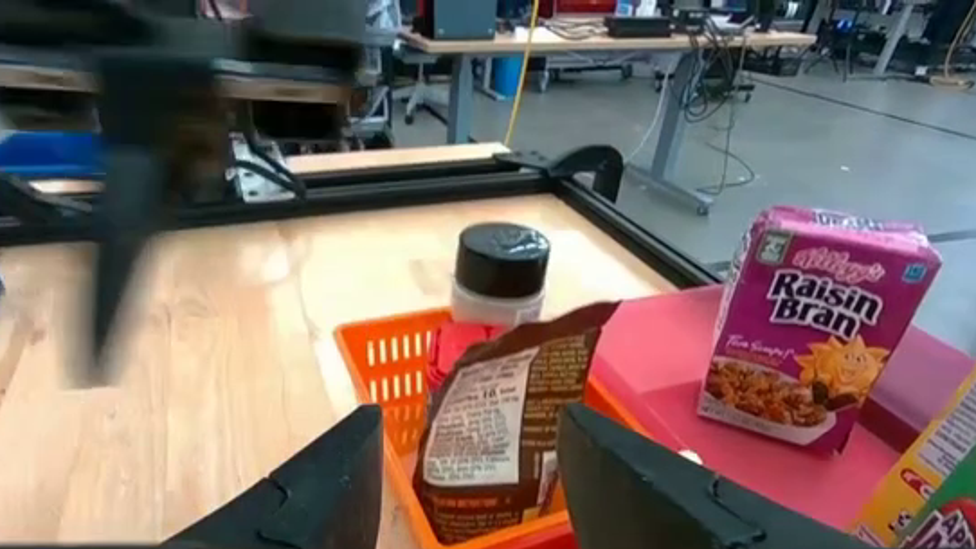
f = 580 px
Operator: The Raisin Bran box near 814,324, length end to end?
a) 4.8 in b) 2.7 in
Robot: a
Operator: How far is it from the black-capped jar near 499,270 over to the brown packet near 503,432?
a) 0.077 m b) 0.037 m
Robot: a
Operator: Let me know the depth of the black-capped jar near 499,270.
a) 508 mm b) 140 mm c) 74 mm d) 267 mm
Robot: d
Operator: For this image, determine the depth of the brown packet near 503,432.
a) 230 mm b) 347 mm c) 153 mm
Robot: a
